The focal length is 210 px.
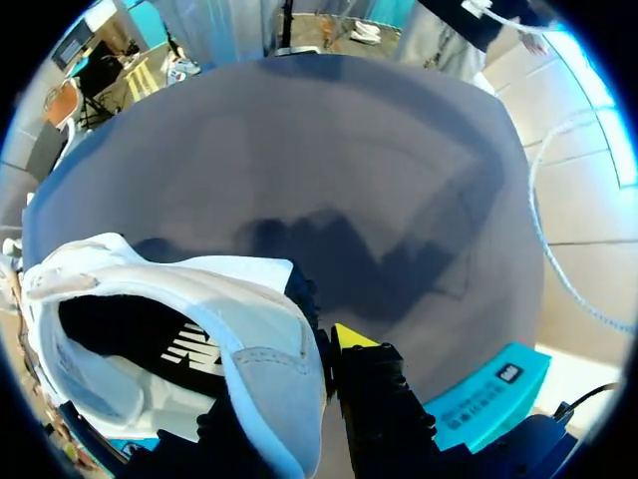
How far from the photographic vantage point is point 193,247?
0.738 ft

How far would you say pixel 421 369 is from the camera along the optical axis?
0.263 m

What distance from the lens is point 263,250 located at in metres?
0.237

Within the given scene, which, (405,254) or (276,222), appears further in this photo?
(405,254)

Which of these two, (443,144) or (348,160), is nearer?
(348,160)

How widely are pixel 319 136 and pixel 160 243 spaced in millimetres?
250

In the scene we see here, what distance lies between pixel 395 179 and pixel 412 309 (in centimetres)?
18.1

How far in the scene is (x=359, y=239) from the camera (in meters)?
0.253

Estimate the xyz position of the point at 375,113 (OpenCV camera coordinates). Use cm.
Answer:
(8.6, -19.5, 26.3)

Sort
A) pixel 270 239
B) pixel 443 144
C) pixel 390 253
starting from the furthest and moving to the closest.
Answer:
1. pixel 443 144
2. pixel 390 253
3. pixel 270 239

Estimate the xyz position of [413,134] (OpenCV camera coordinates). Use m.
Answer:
(0.148, -0.170, 0.271)

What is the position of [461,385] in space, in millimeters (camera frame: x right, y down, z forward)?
(276, 272, 265)

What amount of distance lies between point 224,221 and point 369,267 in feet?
0.603

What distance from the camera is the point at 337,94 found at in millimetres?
256

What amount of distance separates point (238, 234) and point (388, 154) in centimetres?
22.3

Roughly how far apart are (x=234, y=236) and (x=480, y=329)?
44.2 centimetres

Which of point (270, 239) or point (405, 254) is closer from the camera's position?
point (270, 239)

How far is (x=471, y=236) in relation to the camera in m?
0.282

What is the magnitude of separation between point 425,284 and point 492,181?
0.895 feet

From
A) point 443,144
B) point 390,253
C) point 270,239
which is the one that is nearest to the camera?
point 270,239

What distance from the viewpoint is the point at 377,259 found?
10.07 inches

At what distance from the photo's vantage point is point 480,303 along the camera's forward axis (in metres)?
0.284

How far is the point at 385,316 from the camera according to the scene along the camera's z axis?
255 millimetres
